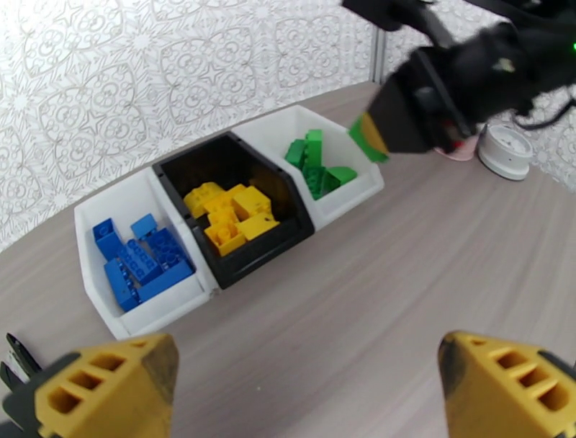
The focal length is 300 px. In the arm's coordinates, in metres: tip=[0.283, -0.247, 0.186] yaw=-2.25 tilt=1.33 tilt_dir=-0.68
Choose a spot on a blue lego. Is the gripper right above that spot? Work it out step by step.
Blue lego: at (109, 242)
Going straight down, the gripper lands at: (305, 423)
Gap right in the picture ≈ -0.235 m
Gap up in the picture ≈ 0.170 m
Picture right, in the arm's axes = (cos(yaw), sin(yaw)) = (cos(-2.25), sin(-2.25)) = (-0.628, -0.778)
Picture up, in the arm's axes = (-sin(yaw), cos(yaw)) = (0.778, -0.628)
Move = gap right × picture right + gap up × picture up = -0.235 × (-0.628, -0.778) + 0.170 × (0.778, -0.628) = (0.280, 0.076) m
Goal = tip + move = (0.283, -0.247) + (0.280, 0.076) = (0.563, -0.171) m
Distance to move = √(0.280² + 0.076²) = 0.290 m
Lined up (within 0.02 m)? 0.290 ≥ 0.02, so no
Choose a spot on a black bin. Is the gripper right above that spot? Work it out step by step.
Black bin: at (225, 160)
Going straight down, the gripper lands at: (305, 423)
Gap right in the picture ≈ -0.106 m
Gap up in the picture ≈ 0.316 m
Picture right, in the arm's axes = (cos(yaw), sin(yaw)) = (cos(-2.25), sin(-2.25)) = (-0.628, -0.778)
Picture up, in the arm's axes = (-sin(yaw), cos(yaw)) = (0.778, -0.628)
Move = gap right × picture right + gap up × picture up = -0.106 × (-0.628, -0.778) + 0.316 × (0.778, -0.628) = (0.312, -0.116) m
Goal = tip + move = (0.283, -0.247) + (0.312, -0.116) = (0.595, -0.363) m
Distance to move = √(0.312² + (-0.116)²) = 0.333 m
Lined up (within 0.02 m)? 0.333 ≥ 0.02, so no
